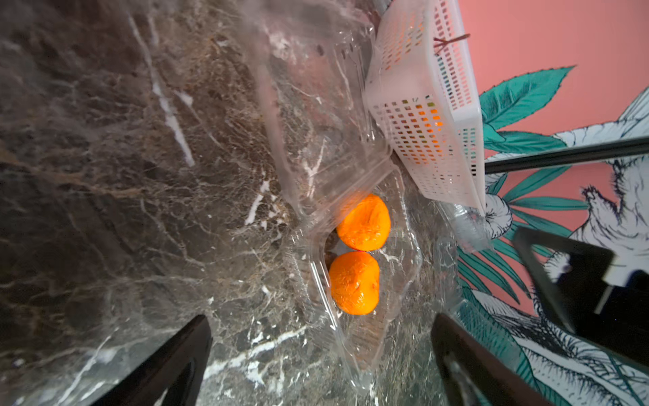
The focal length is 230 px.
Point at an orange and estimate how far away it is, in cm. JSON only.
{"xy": [355, 267], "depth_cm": 21.5}
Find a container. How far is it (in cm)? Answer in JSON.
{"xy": [309, 40], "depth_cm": 25.2}
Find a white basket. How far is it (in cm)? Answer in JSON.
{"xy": [422, 102], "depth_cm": 26.6}
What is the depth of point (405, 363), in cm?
35.8
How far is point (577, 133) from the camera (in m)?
0.595
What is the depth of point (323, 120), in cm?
25.8
